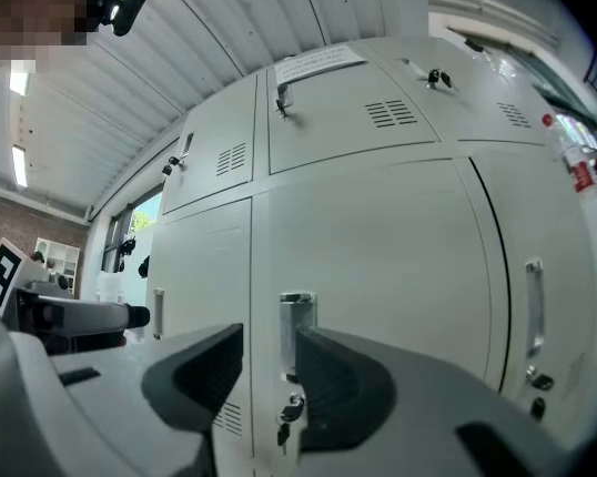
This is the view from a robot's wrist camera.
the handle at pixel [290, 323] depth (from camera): 18.3 cm
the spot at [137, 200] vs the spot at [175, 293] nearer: The spot at [175, 293]
